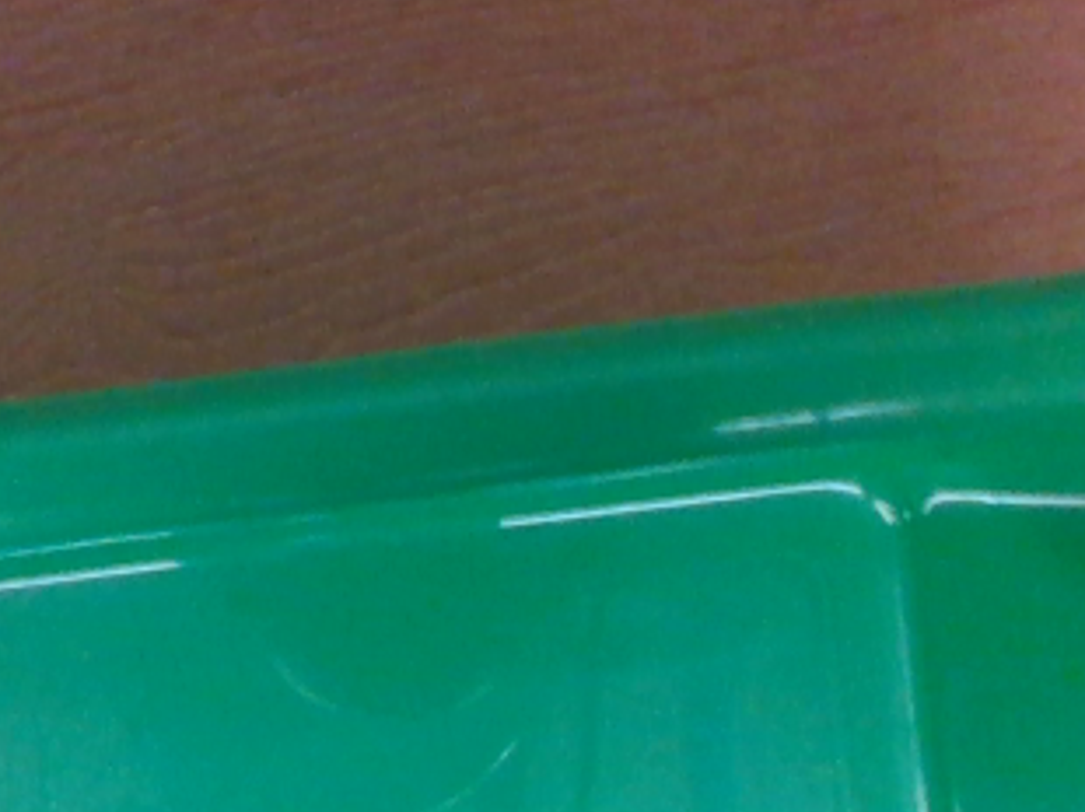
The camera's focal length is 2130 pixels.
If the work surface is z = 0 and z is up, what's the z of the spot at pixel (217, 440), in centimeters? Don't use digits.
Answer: thirteen centimetres
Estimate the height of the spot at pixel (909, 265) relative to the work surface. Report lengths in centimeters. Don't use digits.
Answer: zero centimetres
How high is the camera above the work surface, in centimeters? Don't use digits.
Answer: thirty-two centimetres
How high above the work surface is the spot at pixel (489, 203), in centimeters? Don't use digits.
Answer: zero centimetres
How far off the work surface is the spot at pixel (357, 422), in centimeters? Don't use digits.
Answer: thirteen centimetres
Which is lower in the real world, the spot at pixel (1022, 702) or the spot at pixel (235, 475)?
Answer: the spot at pixel (1022, 702)
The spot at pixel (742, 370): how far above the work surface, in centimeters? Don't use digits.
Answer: thirteen centimetres
